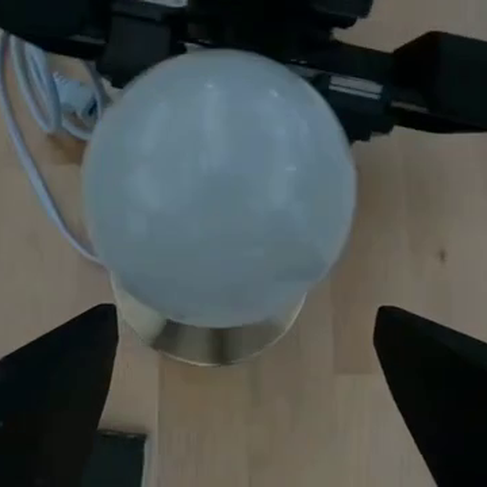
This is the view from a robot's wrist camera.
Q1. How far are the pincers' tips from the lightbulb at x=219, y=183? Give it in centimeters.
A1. 3.9 centimeters

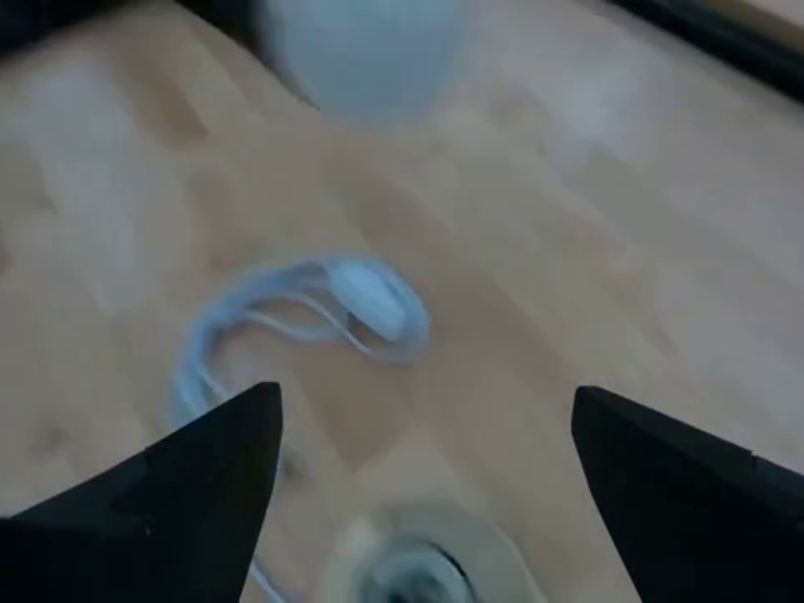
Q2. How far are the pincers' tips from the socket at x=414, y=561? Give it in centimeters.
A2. 17.7 centimeters

